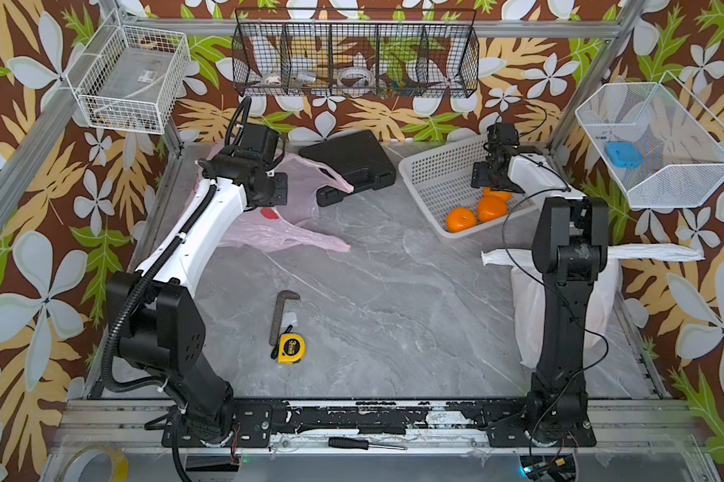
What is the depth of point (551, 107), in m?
1.16
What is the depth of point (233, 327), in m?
0.88
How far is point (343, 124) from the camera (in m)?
1.22
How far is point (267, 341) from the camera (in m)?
0.86
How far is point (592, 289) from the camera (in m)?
0.63
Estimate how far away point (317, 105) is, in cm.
116.1
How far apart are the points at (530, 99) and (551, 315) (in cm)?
70.2
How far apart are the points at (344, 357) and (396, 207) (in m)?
0.42
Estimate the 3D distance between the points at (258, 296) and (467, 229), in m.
0.52
